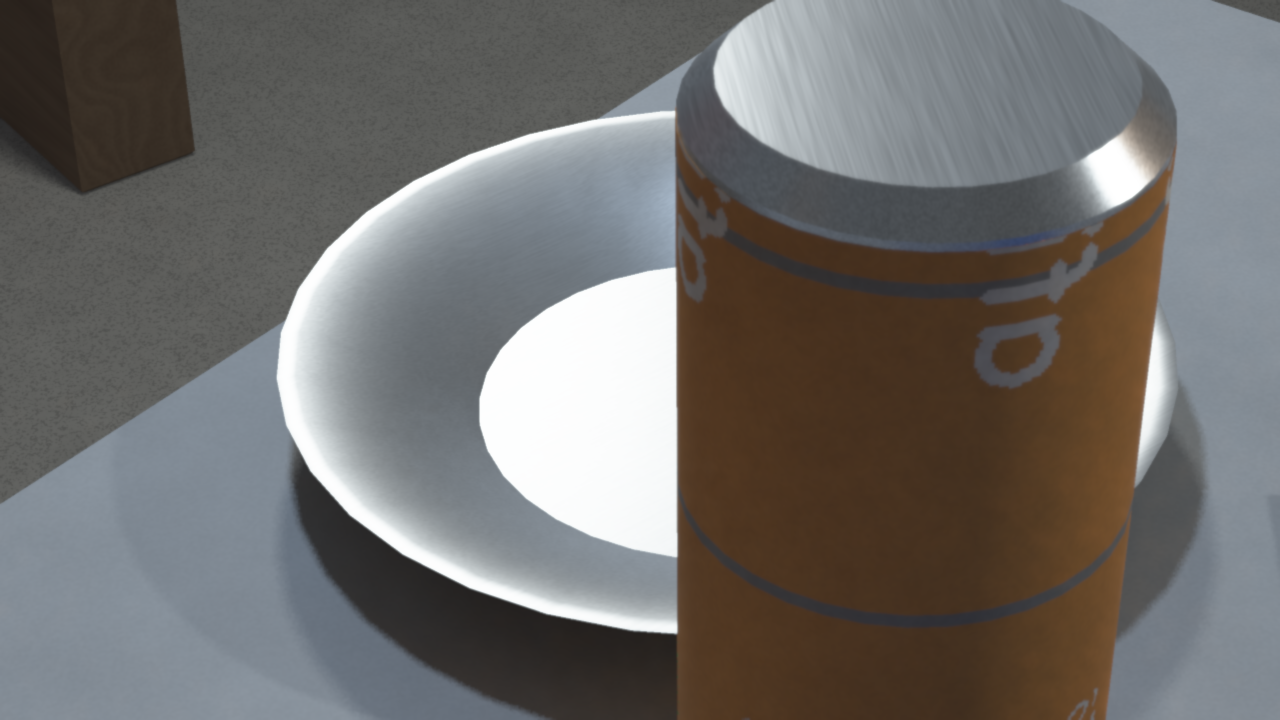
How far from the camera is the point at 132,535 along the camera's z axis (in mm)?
433

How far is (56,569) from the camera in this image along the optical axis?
42.7 cm

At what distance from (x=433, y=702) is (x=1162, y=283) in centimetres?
16.6

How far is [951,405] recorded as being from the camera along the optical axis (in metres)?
0.276

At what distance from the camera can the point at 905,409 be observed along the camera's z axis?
27.6cm

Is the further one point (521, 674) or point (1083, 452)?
point (521, 674)

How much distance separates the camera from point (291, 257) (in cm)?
203.4

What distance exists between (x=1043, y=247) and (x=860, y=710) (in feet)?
0.208

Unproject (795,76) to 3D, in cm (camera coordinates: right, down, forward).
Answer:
(1.6, -3.0, 28.3)

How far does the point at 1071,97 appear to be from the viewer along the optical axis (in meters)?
0.279

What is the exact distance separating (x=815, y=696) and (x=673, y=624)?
0.087 meters

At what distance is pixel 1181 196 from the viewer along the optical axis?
0.512 meters

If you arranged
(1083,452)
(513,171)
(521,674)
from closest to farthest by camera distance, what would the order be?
1. (1083,452)
2. (521,674)
3. (513,171)

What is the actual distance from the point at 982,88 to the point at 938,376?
3.1 cm

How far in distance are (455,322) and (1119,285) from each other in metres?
0.206

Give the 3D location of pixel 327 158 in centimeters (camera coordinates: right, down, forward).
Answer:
(-25.0, -16.1, 214.9)

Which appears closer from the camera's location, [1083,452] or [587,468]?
[1083,452]

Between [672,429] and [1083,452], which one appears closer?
[1083,452]

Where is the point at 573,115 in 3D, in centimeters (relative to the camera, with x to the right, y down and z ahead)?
(-5.4, -20.0, 219.9)

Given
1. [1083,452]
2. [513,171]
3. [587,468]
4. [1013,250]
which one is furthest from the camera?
[513,171]

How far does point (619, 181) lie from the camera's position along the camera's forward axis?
49.5 centimetres

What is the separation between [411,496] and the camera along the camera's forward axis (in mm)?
419

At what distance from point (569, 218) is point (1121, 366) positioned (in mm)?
215
